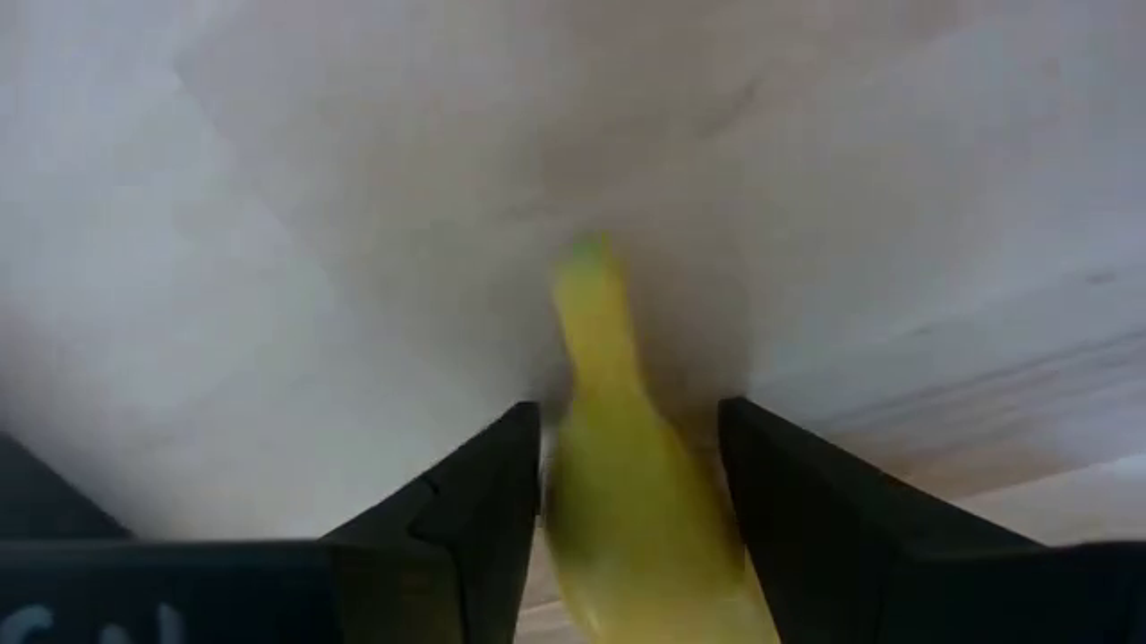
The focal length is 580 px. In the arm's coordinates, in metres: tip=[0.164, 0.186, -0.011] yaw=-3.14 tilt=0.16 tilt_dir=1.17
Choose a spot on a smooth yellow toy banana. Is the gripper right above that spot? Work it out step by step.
Smooth yellow toy banana: pixel (650, 560)
Spot straight below the gripper: (632, 429)
Gap right in the image ≈ 0.003 m
Gap up in the image ≈ -0.009 m
Image right, in the arm's axes = (cos(yaw), sin(yaw)) = (cos(-3.14), sin(-3.14)) = (-1.000, -0.002)
Image up, in the arm's axes = (-sin(yaw), cos(yaw)) = (0.002, -1.000)
Move = gap right × image right + gap up × image up = 0.003 × (-1.000, -0.002) + (-0.009) × (0.002, -1.000) = (-0.003, 0.009) m
Target = tip + move = (0.164, 0.186) + (-0.003, 0.009) = (0.161, 0.195) m
Distance to move = √((-0.003)² + 0.009²) = 0.009 m
Lined up (within 0.02 m)? 0.009 < 0.02, so yes
